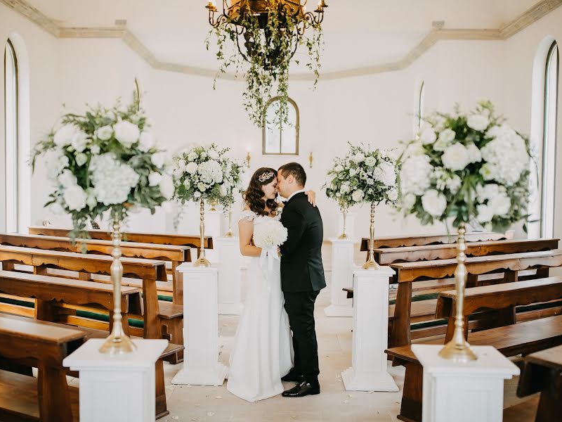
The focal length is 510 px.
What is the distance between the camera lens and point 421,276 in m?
4.17

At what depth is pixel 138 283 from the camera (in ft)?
17.9

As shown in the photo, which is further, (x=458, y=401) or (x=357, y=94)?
(x=357, y=94)

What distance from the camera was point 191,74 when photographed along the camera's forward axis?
12598 mm

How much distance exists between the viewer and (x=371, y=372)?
4126 mm

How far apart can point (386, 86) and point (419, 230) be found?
3800 mm

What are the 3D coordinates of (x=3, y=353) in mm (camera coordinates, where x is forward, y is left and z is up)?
(2639, 1439, -737)

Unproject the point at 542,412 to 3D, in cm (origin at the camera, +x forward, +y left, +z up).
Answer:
(227, -116, -89)

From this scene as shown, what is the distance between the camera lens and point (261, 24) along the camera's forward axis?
477 centimetres

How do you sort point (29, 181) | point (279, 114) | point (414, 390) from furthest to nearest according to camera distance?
point (29, 181), point (279, 114), point (414, 390)

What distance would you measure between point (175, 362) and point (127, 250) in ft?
4.54

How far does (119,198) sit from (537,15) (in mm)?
7964

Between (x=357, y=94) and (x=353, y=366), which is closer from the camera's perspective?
(x=353, y=366)

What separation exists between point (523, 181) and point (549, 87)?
7020mm

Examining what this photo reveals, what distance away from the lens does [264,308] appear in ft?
12.7

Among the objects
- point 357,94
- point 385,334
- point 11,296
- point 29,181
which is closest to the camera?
point 385,334

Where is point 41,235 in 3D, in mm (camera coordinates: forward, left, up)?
(5973, 2812, -292)

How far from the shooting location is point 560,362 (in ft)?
7.02

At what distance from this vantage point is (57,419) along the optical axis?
8.68 ft

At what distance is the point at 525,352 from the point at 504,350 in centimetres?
43

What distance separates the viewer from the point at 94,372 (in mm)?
2266

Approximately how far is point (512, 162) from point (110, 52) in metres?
8.65
